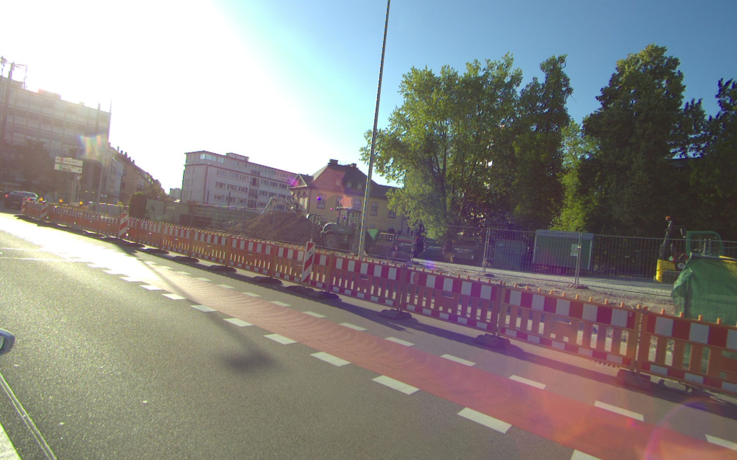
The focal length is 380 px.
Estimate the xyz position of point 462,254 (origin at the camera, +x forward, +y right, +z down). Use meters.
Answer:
(28.88, 7.05, 1.02)

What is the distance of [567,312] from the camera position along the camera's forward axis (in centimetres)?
639

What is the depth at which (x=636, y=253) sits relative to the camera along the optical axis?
1075 inches

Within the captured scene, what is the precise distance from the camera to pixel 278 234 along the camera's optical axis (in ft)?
81.6

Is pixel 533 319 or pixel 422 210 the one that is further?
pixel 422 210

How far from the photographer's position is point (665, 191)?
86.7 feet

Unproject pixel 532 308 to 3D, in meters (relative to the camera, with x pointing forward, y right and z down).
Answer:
(6.75, 2.89, 1.16)

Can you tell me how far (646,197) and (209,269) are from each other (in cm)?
2850

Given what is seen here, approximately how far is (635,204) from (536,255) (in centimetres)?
736

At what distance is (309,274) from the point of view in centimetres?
990

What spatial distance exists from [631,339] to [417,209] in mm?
29355

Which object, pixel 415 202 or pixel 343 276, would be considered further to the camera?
pixel 415 202

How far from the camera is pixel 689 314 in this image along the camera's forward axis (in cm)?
1037

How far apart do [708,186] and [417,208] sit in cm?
2125

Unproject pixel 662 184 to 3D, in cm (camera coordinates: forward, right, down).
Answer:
(2643, 2042, -371)

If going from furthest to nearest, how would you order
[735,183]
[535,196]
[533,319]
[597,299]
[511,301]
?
[535,196]
[735,183]
[597,299]
[533,319]
[511,301]

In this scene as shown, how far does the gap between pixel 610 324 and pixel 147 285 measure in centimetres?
884

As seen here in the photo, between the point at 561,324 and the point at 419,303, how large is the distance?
3.44m

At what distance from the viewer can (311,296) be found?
9.43m

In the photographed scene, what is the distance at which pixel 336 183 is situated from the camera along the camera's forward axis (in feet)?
243

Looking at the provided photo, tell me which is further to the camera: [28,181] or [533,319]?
[28,181]

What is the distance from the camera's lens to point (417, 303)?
33.1ft

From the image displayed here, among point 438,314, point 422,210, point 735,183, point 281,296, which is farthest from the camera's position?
point 422,210
